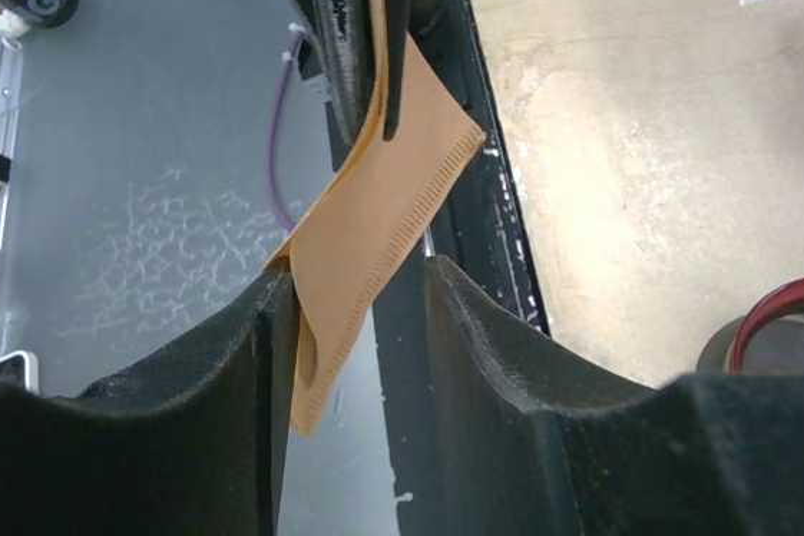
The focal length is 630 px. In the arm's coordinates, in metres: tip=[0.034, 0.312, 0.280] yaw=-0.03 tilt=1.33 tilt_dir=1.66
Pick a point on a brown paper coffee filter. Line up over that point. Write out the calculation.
Brown paper coffee filter: at (353, 238)
Spot straight below the gripper: (550, 390)
Offset right in the image ≈ -0.004 m
Offset up in the image ≈ 0.010 m
Image right, in the arm's axes = (cos(yaw), sin(yaw)) = (cos(-0.03), sin(-0.03)) = (1.000, -0.030)
Image up, in the arm's axes = (-sin(yaw), cos(yaw)) = (0.030, 1.000)
Move = offset right × image right + offset up × image up = -0.004 × (1.000, -0.030) + 0.010 × (0.030, 1.000) = (-0.004, 0.010) m
Goal = tip + move = (0.034, 0.312) + (-0.004, 0.010) = (0.030, 0.322) m
Distance to move = √((-0.004)² + 0.010²) = 0.011 m
Lined up already (within 0.02 m)? 0.011 < 0.02, so yes
